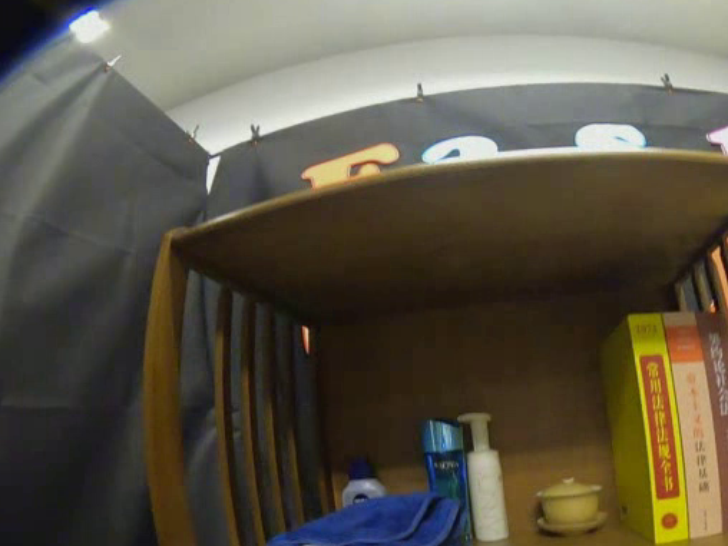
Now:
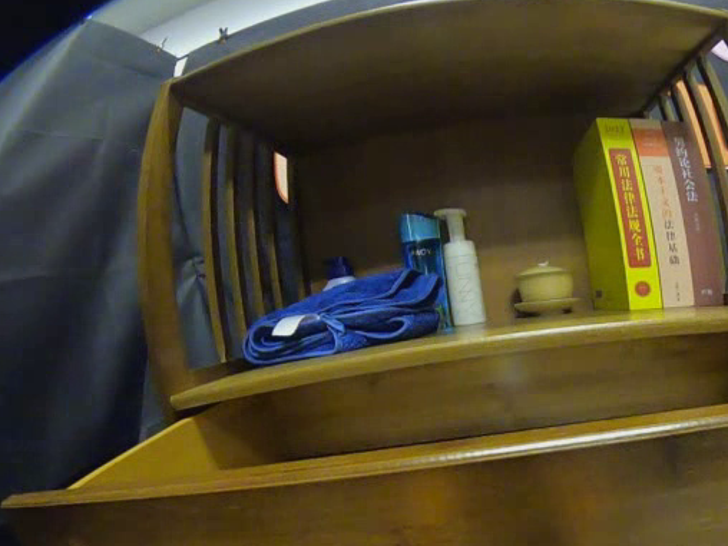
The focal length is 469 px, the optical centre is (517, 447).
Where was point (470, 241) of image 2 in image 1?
[495, 450]
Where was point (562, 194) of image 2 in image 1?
[590, 391]
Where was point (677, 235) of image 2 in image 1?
[707, 458]
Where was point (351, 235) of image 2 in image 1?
[374, 424]
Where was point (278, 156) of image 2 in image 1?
[299, 328]
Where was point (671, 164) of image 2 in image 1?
[705, 370]
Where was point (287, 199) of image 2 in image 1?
[308, 378]
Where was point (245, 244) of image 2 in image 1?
[266, 436]
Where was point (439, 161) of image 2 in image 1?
[465, 351]
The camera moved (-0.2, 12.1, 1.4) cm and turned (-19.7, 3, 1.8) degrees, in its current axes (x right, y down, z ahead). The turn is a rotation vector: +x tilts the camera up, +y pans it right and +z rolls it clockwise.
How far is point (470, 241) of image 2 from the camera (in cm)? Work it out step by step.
Same point in image 1: (495, 450)
Lens distortion: too large to triangulate
Depth by eye ≈ 66.9 cm
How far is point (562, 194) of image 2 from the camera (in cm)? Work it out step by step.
Same point in image 1: (590, 391)
Lens distortion: too large to triangulate
Depth by eye ≈ 66.4 cm
